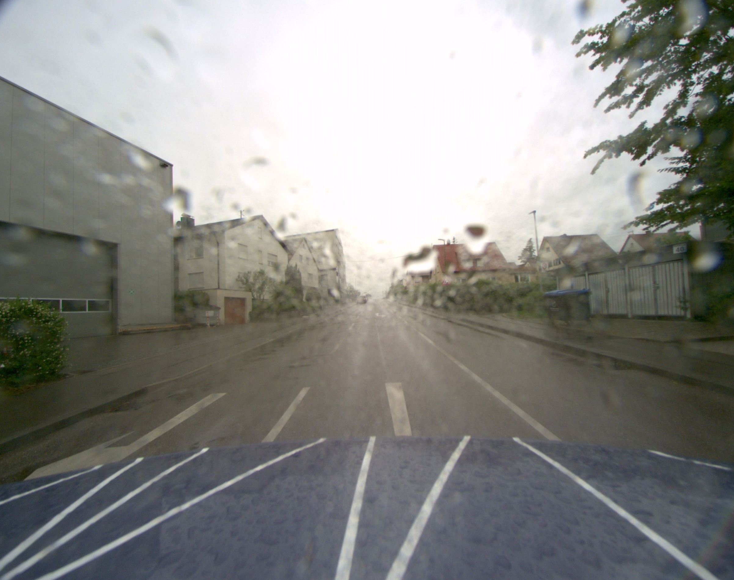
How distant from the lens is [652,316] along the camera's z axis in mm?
8708

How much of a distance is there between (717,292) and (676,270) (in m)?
1.02

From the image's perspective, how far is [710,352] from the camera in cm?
584

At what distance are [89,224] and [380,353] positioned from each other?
650 inches

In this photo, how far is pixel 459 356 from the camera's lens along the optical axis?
7.18 m

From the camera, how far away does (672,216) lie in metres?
7.29

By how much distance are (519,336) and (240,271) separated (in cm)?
2452

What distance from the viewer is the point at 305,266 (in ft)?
156

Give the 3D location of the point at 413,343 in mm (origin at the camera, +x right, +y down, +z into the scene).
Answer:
(1584, 1815, 9303)

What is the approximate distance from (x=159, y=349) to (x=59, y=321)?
4.74 m

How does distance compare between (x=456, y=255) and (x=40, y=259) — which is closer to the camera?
(x=40, y=259)

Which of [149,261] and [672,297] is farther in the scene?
[149,261]

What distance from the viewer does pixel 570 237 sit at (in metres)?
46.8

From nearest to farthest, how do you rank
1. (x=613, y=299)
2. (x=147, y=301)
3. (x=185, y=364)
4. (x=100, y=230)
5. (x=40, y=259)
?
(x=185, y=364) → (x=613, y=299) → (x=40, y=259) → (x=100, y=230) → (x=147, y=301)

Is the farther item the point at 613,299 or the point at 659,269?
the point at 613,299

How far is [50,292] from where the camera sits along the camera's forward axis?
13.2 m

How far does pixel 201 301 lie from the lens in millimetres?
20161

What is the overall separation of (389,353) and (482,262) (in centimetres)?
3944

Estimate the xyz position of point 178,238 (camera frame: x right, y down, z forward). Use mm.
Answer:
(-17378, -4714, 26437)

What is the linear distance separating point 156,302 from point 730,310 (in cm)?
2434

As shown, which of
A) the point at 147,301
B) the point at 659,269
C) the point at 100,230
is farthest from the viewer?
the point at 147,301

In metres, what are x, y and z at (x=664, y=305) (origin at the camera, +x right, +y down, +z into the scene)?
(9.16, 0.49, 8.36)

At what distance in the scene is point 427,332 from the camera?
38.6 ft
